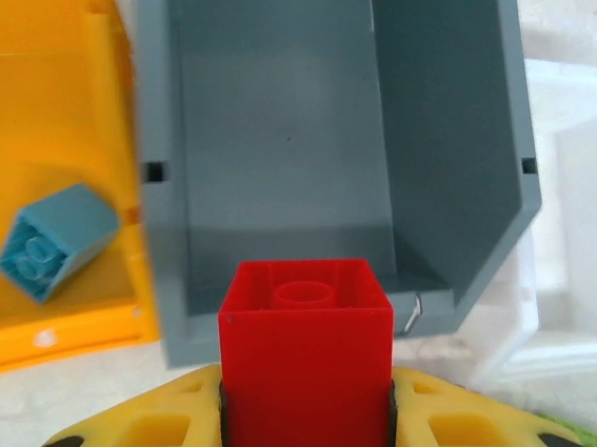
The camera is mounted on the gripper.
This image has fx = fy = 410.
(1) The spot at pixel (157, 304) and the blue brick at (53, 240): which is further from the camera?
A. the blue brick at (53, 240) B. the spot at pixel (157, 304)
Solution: A. the blue brick at (53, 240)
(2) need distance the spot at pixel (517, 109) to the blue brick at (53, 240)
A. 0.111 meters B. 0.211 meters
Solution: B. 0.211 meters
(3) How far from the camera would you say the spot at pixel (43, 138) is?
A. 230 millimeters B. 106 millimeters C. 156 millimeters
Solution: A. 230 millimeters
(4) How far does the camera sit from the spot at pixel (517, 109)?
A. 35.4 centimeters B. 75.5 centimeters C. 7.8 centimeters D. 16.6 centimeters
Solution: D. 16.6 centimeters
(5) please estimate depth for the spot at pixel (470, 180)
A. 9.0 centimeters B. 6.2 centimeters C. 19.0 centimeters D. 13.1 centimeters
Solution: C. 19.0 centimeters
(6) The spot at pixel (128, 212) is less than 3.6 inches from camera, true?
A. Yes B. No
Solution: B. No
